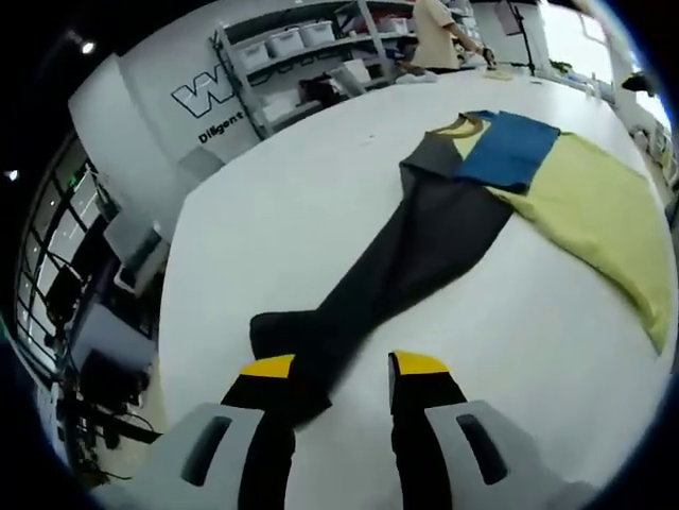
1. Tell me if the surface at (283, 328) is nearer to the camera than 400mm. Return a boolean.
true
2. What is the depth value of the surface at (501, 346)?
107mm
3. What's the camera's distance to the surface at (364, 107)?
636mm
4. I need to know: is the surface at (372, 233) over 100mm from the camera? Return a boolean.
true
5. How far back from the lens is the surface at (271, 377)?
80mm
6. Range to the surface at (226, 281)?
243mm
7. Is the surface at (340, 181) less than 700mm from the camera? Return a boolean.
true
